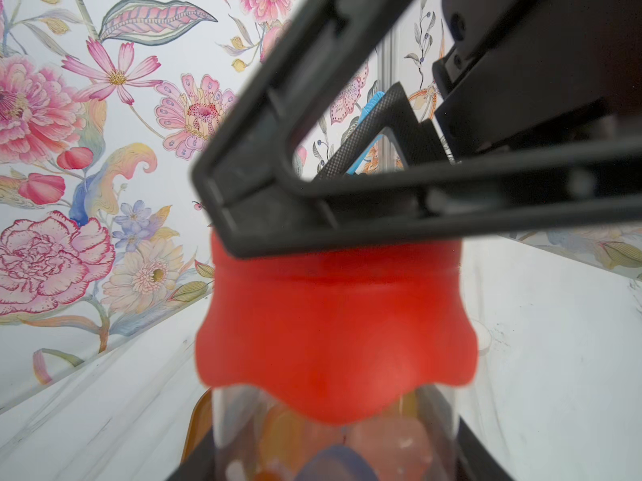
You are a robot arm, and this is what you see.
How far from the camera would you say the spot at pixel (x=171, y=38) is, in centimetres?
approx. 42 cm
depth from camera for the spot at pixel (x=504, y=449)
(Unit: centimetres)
approx. 28 cm
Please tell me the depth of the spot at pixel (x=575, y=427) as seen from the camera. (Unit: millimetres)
approx. 286 mm
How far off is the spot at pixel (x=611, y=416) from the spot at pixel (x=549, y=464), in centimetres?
approx. 10 cm
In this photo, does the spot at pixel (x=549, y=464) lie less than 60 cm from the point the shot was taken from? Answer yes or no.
yes
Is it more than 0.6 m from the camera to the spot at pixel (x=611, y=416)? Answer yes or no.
no
